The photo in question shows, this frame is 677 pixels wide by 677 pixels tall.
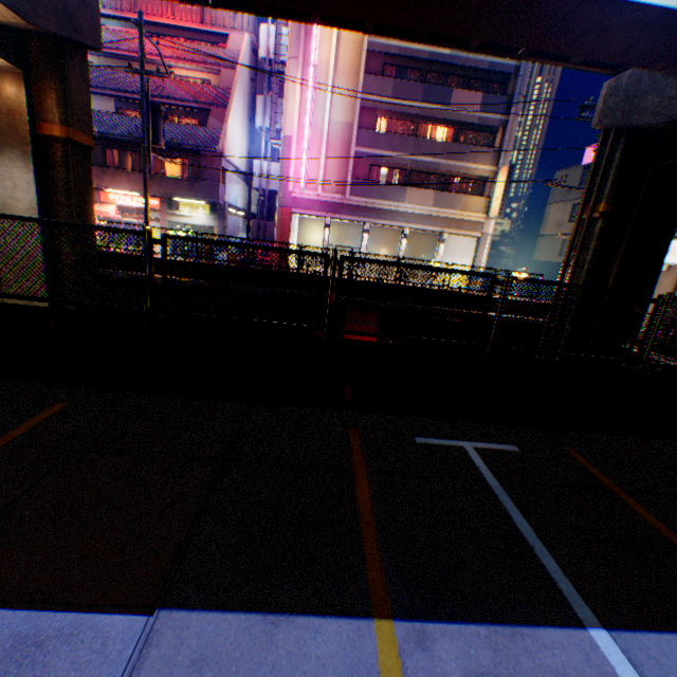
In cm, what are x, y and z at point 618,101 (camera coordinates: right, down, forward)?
(958, -813, 1159)

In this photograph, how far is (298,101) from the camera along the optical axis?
22.0 meters

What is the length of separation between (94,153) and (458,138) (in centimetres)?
2552

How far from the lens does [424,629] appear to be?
2207 mm

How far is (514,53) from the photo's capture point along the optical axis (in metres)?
11.5

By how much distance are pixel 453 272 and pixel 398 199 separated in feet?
69.5

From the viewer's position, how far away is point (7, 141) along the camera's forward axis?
35.3 ft

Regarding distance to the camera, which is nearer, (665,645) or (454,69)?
(665,645)

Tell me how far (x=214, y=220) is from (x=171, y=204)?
3.11 meters

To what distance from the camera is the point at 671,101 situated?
9742 millimetres

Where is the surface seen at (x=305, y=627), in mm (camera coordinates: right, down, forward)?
(-210, 1823, 2133)

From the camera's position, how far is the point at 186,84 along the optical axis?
23.7m

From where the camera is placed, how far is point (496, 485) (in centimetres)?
374

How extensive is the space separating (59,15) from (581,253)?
61.9ft

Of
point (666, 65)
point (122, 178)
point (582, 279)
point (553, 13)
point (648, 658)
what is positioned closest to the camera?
point (648, 658)

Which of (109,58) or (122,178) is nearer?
(122,178)

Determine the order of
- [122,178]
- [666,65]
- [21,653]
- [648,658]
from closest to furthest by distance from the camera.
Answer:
[21,653], [648,658], [666,65], [122,178]

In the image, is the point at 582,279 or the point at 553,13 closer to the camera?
the point at 553,13

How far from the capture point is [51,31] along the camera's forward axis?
9.42 meters

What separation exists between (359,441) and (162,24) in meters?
35.1

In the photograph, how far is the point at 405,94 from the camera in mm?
22312

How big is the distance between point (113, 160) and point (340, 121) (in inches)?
627

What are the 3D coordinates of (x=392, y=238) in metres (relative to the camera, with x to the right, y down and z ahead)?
(5.18, -9.51, 32.19)
